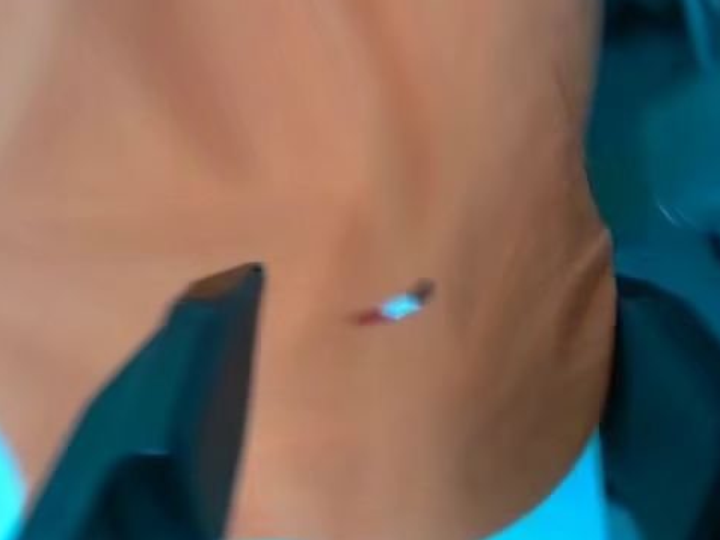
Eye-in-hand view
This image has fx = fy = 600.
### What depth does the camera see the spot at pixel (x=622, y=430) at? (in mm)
84 mm

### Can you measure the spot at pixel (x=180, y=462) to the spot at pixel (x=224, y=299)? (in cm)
2.5 cm

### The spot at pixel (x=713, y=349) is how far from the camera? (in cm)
7.3 cm

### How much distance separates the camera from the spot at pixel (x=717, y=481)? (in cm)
6.6 cm

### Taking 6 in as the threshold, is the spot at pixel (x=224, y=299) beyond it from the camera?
No

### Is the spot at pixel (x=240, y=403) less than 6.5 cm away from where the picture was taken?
No

